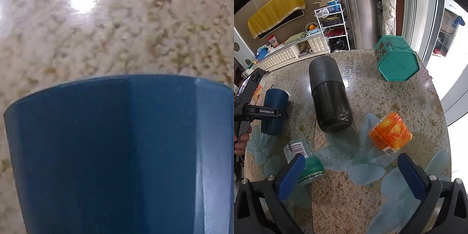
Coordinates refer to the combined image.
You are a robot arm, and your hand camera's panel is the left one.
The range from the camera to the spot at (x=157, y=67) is five inches.
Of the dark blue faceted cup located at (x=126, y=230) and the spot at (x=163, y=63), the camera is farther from the spot at (x=163, y=63).
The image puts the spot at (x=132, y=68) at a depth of five inches.
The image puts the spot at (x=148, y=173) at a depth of two inches.
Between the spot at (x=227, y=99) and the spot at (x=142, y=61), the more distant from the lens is the spot at (x=142, y=61).
